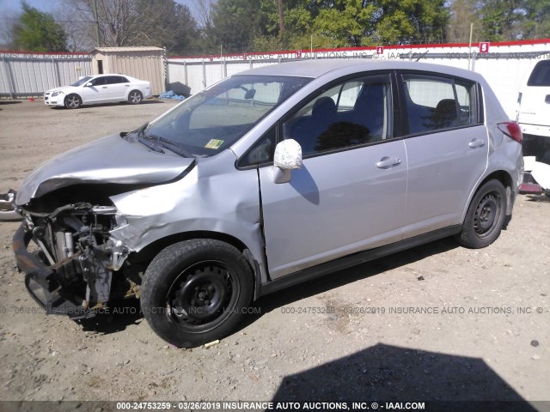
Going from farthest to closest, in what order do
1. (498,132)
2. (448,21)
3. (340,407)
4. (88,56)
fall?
(448,21) > (88,56) > (498,132) > (340,407)

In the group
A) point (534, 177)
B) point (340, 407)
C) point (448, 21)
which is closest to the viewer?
point (340, 407)

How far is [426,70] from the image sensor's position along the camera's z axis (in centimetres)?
435

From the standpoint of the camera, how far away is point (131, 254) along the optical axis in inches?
124

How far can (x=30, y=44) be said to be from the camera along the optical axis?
43844 millimetres

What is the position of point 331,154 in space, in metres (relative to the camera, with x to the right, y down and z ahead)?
(0.43, -0.39, 3.65)

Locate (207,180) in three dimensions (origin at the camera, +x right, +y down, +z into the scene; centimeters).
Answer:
(-44, -17, 318)

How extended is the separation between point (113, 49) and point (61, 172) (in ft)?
92.2

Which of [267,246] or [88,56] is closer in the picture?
[267,246]

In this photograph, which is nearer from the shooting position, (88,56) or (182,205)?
(182,205)

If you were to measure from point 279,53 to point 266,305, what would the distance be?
861 inches

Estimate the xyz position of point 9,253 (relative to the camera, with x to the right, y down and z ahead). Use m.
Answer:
(-2.68, 0.48, 4.88)

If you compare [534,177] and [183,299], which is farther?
[534,177]

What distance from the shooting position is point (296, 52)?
2292cm

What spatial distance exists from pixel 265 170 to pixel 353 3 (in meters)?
34.6

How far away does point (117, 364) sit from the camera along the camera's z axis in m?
3.21

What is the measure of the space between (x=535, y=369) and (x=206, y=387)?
7.02ft

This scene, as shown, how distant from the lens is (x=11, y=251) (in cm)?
491

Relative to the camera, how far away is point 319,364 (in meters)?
3.22

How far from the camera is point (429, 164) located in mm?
4148

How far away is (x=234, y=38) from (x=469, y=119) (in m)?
51.4

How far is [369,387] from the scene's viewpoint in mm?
3002

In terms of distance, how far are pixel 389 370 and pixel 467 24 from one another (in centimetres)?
4269
